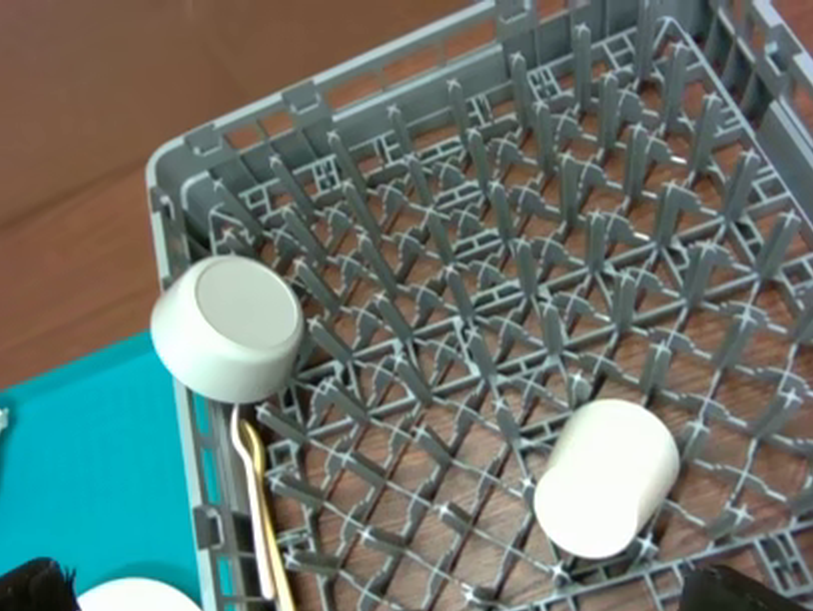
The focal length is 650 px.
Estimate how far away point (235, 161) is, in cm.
59.5
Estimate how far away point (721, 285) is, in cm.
47.0
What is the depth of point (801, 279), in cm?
46.4
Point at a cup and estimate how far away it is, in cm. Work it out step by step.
Location: (607, 477)
Edges: (553, 453), (662, 508)
Size in pixels = √((662 − 553)² + (508 − 453)²) = 122 px
Actual size ≈ 6.8 cm
Depth = focal length × actual size ÷ size in pixels = 650 × 6.8 ÷ 122 = 36.2 cm
